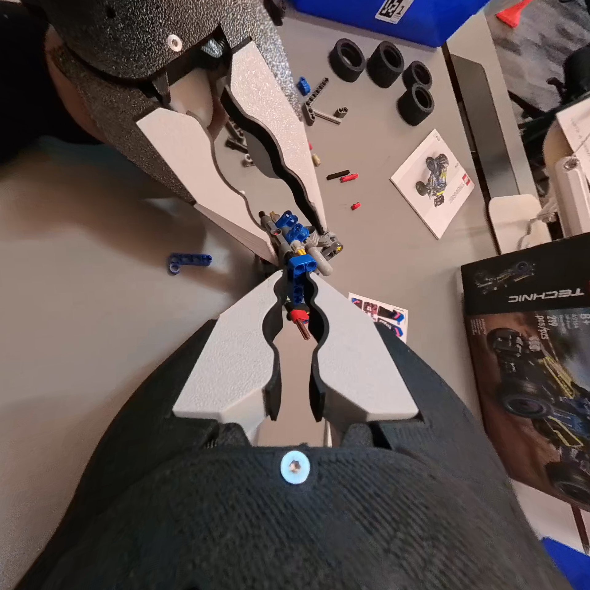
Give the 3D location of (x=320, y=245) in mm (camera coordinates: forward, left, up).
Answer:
(177, -18, 35)

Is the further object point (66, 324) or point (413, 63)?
point (413, 63)

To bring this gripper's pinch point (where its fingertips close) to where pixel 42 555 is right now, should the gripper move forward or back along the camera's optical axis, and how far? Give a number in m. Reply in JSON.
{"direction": "back", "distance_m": 0.111}

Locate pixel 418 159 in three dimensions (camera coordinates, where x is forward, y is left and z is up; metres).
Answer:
(0.335, -0.168, 0.184)

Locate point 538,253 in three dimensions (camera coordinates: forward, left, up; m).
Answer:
(0.261, -0.257, 0.044)

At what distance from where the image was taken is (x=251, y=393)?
0.222 feet

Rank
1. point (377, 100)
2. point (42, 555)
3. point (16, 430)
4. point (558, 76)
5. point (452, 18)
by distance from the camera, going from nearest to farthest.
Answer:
1. point (42, 555)
2. point (16, 430)
3. point (377, 100)
4. point (452, 18)
5. point (558, 76)

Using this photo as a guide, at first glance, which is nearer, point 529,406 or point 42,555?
point 42,555

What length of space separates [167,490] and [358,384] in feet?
0.164

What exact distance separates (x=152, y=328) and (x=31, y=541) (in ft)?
0.442

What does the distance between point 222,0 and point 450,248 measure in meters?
0.343

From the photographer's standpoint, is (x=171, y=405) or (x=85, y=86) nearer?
(x=171, y=405)

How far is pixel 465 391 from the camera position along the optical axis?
1.015 ft

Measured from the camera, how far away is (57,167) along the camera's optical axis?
0.176 m

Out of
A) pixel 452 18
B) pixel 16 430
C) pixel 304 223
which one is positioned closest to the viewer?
pixel 16 430

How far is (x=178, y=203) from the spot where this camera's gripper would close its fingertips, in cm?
12.6

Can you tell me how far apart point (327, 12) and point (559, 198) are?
0.355 m

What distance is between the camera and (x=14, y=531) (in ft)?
0.467

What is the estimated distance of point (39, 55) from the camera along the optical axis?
130mm

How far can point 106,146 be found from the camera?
19.0cm

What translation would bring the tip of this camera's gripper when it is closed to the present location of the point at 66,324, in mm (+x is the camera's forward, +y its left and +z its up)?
(12, 153, -34)

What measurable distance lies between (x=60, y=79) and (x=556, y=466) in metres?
0.487

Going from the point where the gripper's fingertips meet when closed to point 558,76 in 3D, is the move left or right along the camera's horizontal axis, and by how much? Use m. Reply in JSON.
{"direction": "right", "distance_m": 2.568}

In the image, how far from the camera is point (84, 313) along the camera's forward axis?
0.170m

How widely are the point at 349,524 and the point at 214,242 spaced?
20.6 centimetres

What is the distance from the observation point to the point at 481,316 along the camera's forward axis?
0.308 m

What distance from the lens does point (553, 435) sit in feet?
0.821
